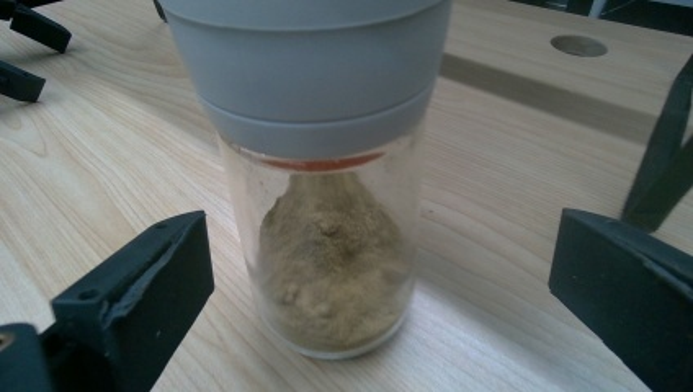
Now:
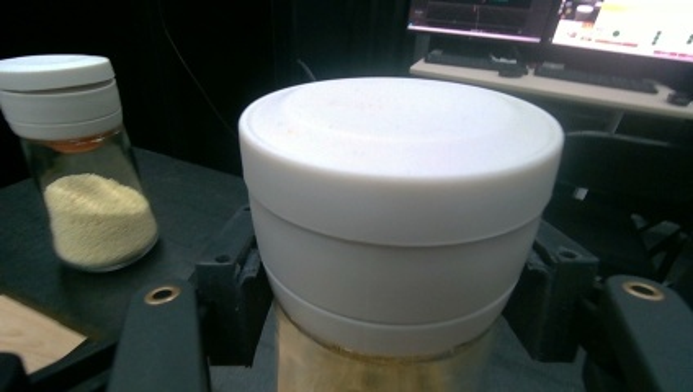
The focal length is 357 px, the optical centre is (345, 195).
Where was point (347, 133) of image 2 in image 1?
out of view
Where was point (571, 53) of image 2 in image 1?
out of view
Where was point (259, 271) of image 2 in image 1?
on the gripper
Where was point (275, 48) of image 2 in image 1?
out of view
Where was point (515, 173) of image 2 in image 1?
moved
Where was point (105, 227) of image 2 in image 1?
out of view
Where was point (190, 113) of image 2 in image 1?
out of view
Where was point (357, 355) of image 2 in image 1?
moved
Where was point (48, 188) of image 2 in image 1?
out of view
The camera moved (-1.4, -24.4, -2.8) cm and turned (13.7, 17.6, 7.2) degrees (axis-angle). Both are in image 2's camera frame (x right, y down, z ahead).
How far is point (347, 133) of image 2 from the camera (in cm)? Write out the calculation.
Same point in image 1: out of view, so can't triangulate
Depth by eye ≈ 5.9 cm
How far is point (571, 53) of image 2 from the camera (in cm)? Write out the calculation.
Same point in image 1: out of view, so can't triangulate
Depth by eye ≈ 166.3 cm
